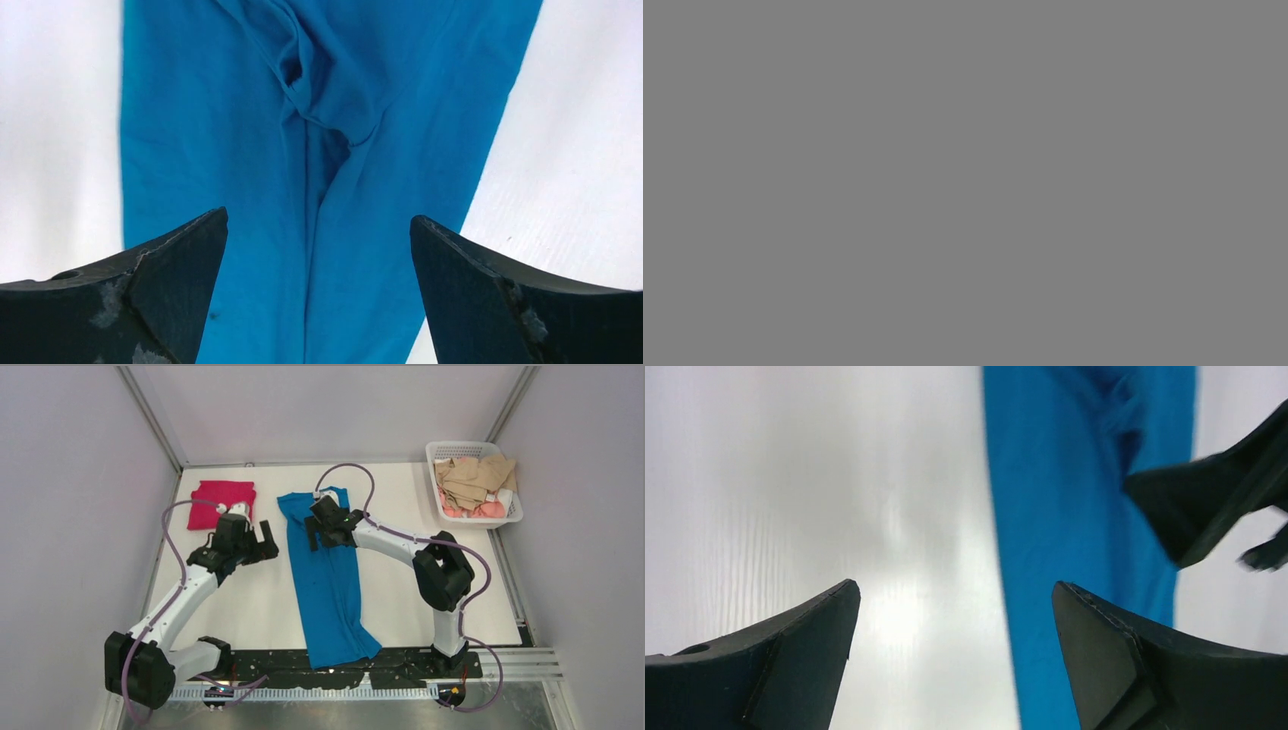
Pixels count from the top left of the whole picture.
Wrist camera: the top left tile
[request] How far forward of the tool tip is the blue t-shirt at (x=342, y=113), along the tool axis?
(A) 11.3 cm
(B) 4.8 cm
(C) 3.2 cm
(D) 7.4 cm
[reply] D
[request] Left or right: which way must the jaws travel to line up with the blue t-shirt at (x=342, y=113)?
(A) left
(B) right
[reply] B
